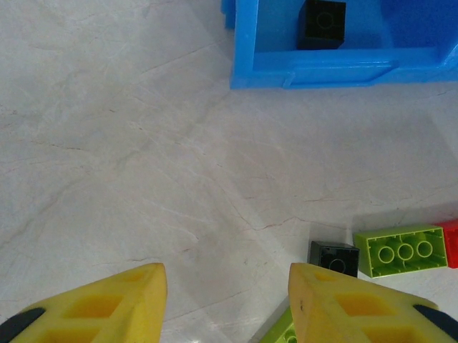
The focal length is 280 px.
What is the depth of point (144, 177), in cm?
22.9
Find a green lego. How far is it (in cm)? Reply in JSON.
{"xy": [282, 332], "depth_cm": 21.6}
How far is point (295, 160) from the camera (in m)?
0.237
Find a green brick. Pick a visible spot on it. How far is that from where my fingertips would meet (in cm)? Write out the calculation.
Where the fingertips would meet: pixel (227, 278), depth ≈ 9.3 cm
Green brick: pixel (406, 249), depth ≈ 22.3 cm
Forward = object depth − fingertip depth = 22.3 − 9.3 = 13.0 cm
Right of the fingertips ≈ 14.5 cm
Down from the fingertips ≈ 2.7 cm
Straight-line distance = √(forward² + right² + down²) = √(13.0² + 14.5² + 2.7²) = 19.7 cm
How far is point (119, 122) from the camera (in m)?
0.229
